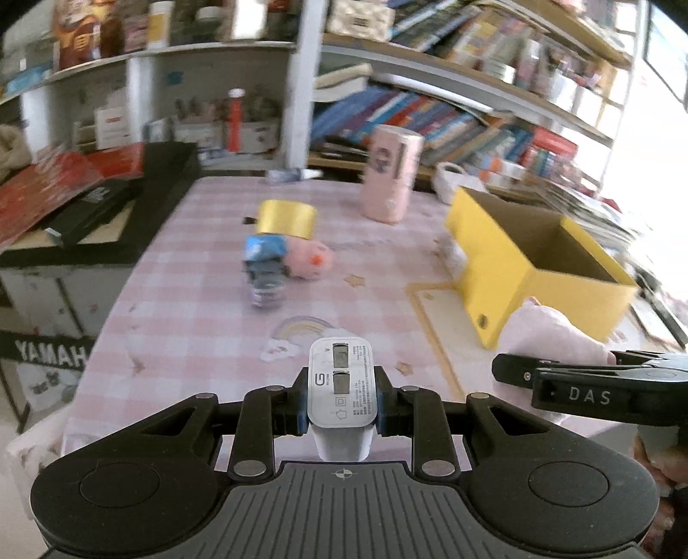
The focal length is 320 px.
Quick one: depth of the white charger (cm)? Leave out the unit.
11.7

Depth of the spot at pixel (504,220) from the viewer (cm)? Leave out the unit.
46.9

